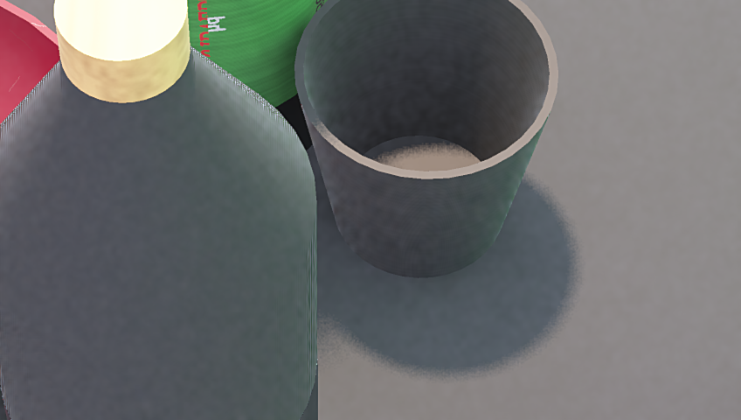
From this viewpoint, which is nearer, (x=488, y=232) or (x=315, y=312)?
(x=315, y=312)

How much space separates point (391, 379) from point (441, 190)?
0.080m

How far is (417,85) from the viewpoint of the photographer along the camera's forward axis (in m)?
0.917

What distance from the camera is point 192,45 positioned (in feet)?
2.813

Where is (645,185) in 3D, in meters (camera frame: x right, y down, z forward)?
(0.100, -0.009, 0.930)

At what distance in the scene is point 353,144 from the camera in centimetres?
92.2

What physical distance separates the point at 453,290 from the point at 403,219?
52 mm

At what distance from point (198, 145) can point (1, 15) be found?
1.092 feet

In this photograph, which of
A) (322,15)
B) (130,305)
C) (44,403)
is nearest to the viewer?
(130,305)

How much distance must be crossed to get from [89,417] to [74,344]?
0.036 m

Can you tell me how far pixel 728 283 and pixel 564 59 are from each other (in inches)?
4.42

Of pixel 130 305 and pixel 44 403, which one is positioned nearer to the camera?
pixel 130 305

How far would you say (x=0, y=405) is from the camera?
876 millimetres

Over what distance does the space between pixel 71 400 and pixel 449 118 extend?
30.9cm

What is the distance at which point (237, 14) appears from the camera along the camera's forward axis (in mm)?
845

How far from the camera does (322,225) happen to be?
3.012 feet

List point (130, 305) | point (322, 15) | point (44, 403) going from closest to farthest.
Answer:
point (130, 305)
point (44, 403)
point (322, 15)

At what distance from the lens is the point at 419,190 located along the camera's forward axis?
839 mm

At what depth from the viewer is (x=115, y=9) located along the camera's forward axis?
578 millimetres

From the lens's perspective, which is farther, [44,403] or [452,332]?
[452,332]

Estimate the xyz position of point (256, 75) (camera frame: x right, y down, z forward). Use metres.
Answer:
(-0.039, -0.046, 0.877)

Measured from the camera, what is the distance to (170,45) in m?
0.574

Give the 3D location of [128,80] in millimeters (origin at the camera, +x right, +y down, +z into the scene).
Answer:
(-55, -29, 576)
